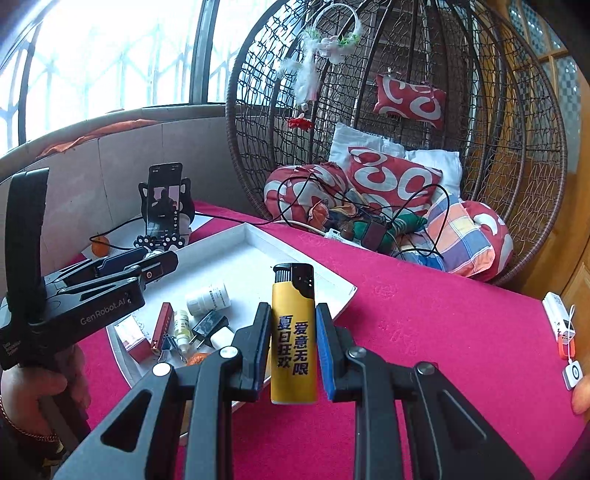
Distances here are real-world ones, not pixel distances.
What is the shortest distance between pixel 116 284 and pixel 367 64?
1.075 metres

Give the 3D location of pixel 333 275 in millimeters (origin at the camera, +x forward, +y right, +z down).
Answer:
(337, 61, 40)

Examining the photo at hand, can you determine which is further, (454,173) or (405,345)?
(454,173)

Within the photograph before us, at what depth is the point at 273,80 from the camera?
608 millimetres

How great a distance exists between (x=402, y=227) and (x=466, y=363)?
0.448 m

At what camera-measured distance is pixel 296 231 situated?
0.509 metres

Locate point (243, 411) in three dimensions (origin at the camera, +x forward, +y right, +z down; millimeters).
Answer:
(194, -53, 173)

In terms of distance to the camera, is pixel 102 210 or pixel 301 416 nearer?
pixel 301 416

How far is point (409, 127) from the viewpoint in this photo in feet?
2.724

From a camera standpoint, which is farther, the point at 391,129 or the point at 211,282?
the point at 391,129

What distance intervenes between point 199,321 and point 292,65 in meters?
0.750

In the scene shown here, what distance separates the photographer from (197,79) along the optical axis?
61.0 cm

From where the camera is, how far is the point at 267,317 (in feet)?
0.339

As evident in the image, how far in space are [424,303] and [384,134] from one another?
2.787ft

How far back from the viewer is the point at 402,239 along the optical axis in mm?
607

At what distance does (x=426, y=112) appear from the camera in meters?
0.680

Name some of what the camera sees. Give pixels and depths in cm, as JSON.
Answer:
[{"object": "yellow lighter", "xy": [294, 332], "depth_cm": 10.5}]

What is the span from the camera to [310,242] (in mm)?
476
